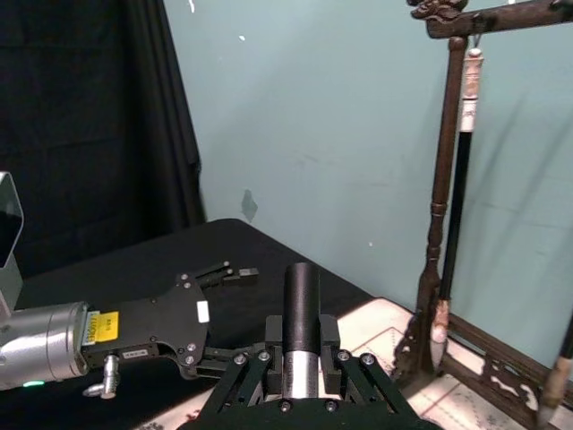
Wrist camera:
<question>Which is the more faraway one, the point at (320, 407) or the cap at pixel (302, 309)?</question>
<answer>the cap at pixel (302, 309)</answer>
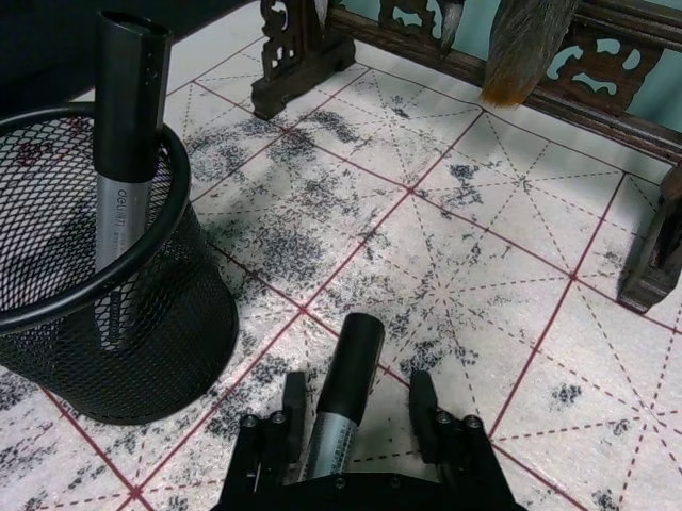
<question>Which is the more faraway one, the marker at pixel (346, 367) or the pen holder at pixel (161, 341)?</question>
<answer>the marker</answer>
